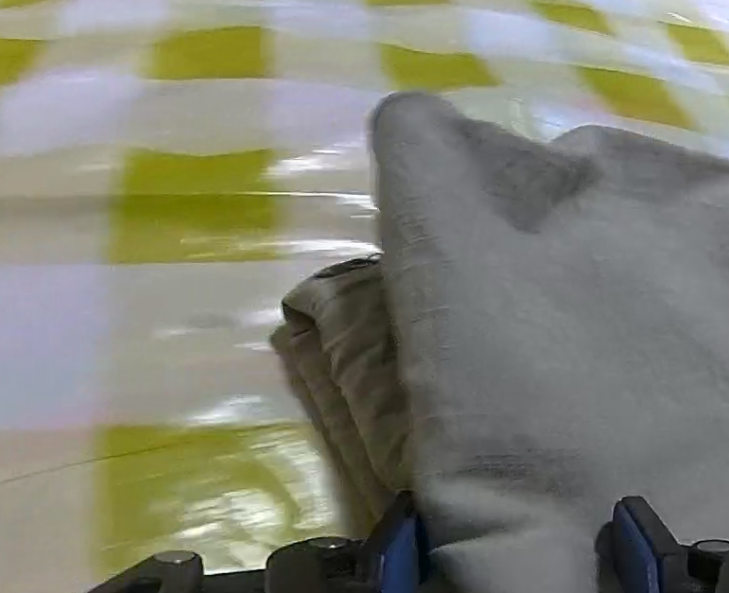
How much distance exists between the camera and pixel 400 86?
303 millimetres

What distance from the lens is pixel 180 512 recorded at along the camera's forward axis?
0.151 m

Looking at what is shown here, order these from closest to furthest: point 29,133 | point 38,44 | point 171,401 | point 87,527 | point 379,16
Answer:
1. point 87,527
2. point 171,401
3. point 29,133
4. point 38,44
5. point 379,16

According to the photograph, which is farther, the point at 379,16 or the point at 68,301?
the point at 379,16

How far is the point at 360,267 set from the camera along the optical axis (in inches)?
7.56

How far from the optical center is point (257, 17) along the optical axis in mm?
335

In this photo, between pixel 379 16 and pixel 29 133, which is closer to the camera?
pixel 29 133

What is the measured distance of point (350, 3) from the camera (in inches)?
14.45

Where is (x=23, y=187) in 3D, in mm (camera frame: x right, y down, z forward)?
(-115, -37, 213)

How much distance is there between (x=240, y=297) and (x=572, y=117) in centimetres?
19.0

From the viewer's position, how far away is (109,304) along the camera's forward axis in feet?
0.617

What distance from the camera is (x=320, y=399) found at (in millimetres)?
176

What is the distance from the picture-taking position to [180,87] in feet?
0.890

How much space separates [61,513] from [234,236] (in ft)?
0.325

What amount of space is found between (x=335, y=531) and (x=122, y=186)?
0.133 m

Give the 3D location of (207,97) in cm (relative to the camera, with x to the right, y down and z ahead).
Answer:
(-6.5, -7.8, 26.8)

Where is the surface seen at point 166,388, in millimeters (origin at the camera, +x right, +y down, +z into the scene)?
(-51, 22, 173)

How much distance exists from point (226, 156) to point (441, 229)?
0.320 ft

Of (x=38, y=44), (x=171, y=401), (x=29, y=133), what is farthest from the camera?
(x=38, y=44)

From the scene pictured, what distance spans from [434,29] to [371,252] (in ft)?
0.642

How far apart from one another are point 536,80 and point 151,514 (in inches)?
10.84

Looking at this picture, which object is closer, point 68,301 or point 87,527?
point 87,527

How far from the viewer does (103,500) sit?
0.149 metres
